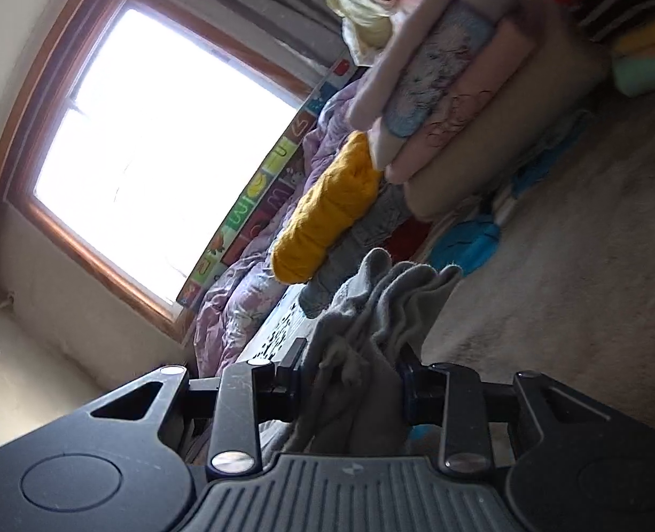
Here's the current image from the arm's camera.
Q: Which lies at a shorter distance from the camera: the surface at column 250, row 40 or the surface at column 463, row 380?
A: surface at column 463, row 380
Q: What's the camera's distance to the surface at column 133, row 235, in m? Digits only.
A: 2.05
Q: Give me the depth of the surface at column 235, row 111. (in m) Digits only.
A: 1.87
